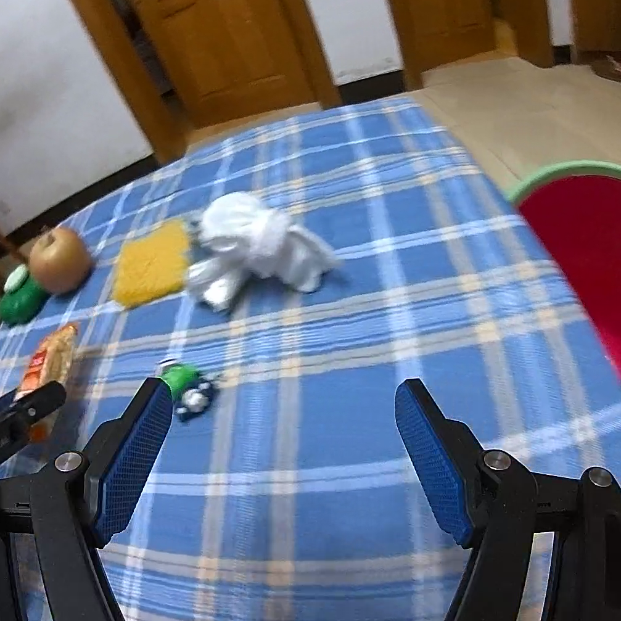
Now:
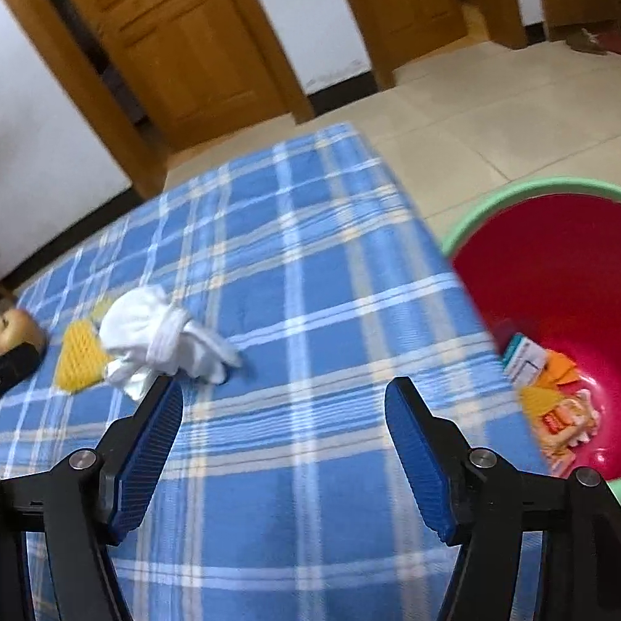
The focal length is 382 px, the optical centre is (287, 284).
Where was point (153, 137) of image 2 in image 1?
[178, 110]
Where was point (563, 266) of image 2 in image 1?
[593, 242]
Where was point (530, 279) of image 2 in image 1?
[564, 251]
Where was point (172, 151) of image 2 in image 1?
[195, 126]
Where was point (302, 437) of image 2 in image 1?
[403, 335]
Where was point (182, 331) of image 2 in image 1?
[288, 230]
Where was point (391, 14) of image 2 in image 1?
[425, 18]
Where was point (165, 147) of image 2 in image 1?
[188, 121]
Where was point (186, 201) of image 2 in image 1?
[253, 145]
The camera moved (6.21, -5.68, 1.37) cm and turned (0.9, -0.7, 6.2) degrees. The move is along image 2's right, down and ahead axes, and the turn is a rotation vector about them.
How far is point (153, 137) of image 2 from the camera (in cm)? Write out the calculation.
Match in image 1: (178, 110)
Lens distortion: too large to triangulate
Estimated depth ≈ 219.1 cm
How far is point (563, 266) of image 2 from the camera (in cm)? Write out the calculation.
Match in image 1: (593, 242)
Lens distortion: too large to triangulate
Estimated depth ≈ 28.3 cm
